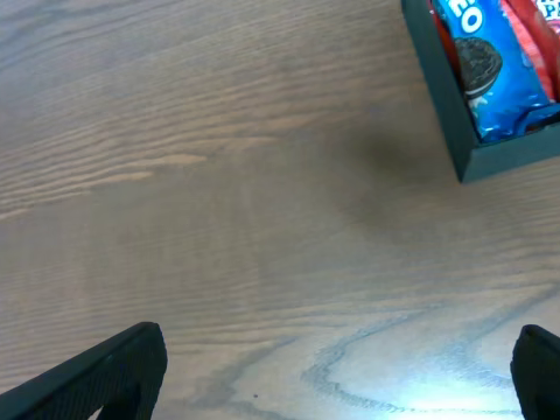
Distance the end effector must still advance to come level with the Oreo packet? Measure in centimeters. Just the number.

16.4

Which way is the Oreo packet from the fingertips, left or right, and how far? Measure in centimeters. Just the number. Positive means right.

10.8

how far is the Oreo packet off the gripper line vertically in the hand cam
Measure in centimeters. Just the number. Count down as positive.

-2.8

